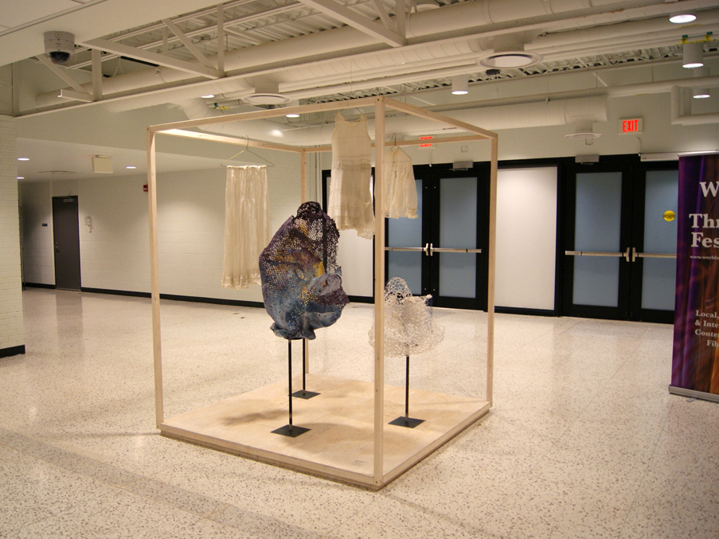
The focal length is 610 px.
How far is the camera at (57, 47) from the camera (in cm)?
330.3
